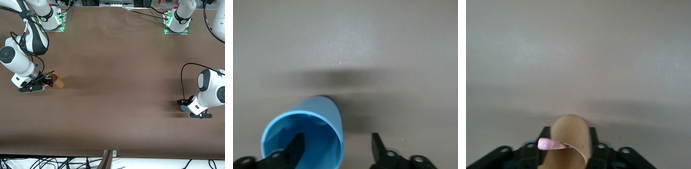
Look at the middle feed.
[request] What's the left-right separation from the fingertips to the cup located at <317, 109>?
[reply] 22 mm to the left
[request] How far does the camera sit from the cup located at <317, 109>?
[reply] 153 mm
